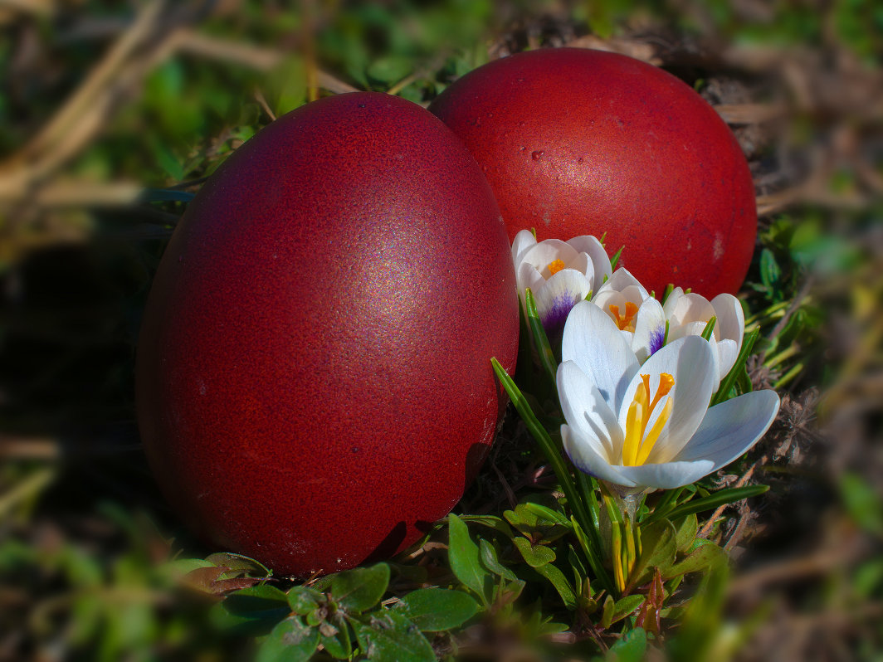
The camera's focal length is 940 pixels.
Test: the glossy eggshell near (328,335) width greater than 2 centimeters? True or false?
true
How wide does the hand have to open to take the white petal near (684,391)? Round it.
1 centimeter
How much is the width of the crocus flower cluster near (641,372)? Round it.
4 centimeters
